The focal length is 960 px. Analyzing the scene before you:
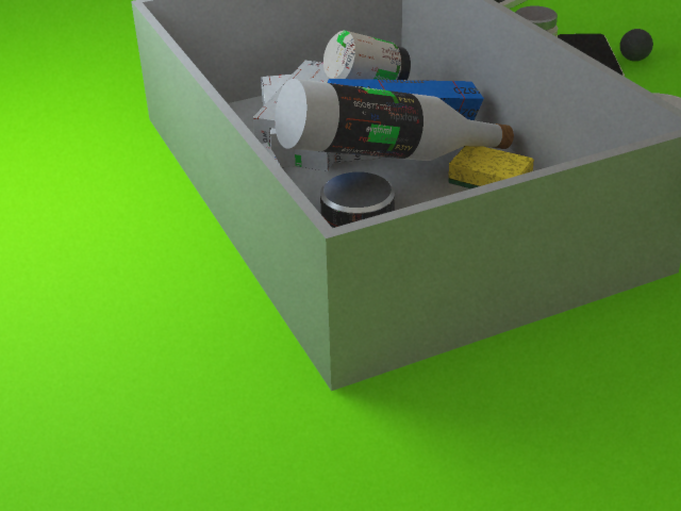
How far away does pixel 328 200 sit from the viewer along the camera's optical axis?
1073 mm

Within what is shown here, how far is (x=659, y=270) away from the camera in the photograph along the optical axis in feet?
3.271

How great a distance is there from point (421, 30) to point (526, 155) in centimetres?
27.6

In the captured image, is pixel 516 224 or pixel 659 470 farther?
pixel 516 224

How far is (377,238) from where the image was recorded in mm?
804

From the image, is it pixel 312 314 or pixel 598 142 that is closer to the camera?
pixel 312 314

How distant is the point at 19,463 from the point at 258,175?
33.5cm

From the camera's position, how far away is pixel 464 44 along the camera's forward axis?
126.1 cm

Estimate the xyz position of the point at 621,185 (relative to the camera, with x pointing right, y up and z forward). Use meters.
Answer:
(0.262, 0.065, 0.902)

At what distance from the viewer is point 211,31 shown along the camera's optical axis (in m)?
1.281

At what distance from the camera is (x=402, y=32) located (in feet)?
4.631

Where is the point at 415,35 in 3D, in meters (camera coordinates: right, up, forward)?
(0.107, 0.315, 1.378)

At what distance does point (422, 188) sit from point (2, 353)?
51.5cm

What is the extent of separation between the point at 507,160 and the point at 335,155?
0.212 meters

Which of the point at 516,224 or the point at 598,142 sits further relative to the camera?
the point at 598,142

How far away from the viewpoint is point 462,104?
1.206m

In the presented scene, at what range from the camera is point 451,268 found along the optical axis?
0.862 m

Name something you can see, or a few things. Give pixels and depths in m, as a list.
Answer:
- ball (636, 45): 1.402 m
- can (355, 198): 1.074 m
